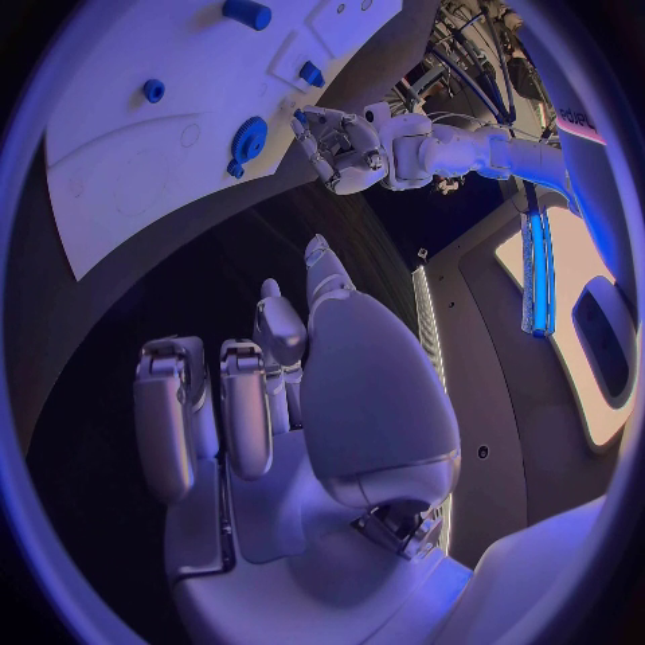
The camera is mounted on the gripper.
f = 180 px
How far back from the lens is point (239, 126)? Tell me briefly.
It's roughly 6.4 inches from the lens.
